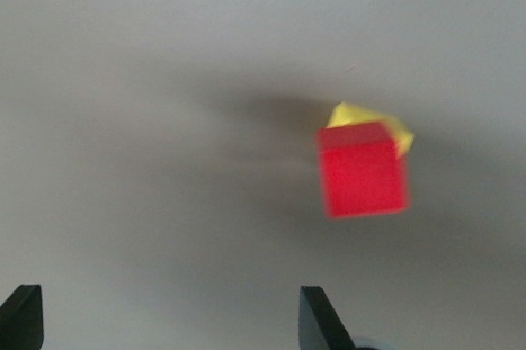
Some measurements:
fingertip aim correction toward the red block at 362,165 - right by 115 mm, up by 29 mm
left or right from the fingertips to the yellow block at 347,114 - right
the yellow block at 347,114 up/down from approach axis (gripper frame) - up by 59 mm
forward gap from fingertips along the tool axis to the yellow block at 347,114 - 192 mm
approach-axis distance from fingertips to the red block at 362,165 - 120 mm
